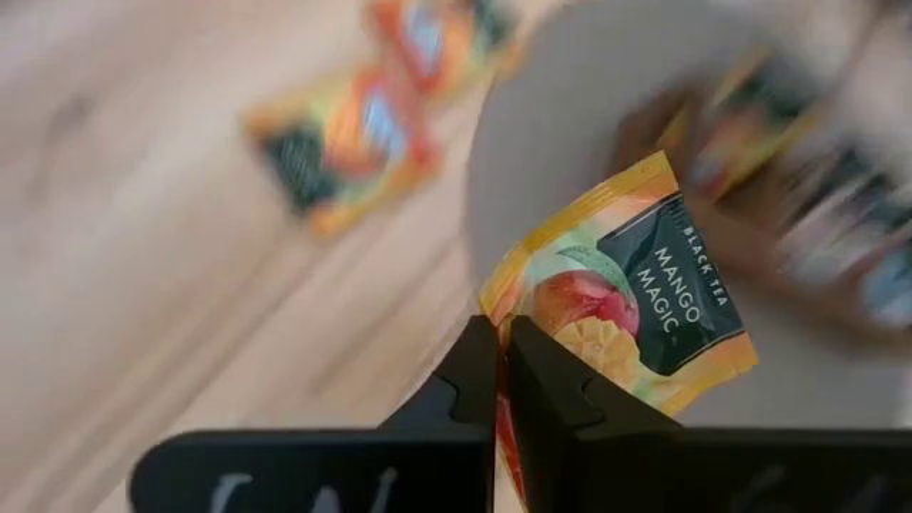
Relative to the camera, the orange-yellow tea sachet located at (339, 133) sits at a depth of 21.7 cm.
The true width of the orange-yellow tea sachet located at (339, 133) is 8.0 cm.
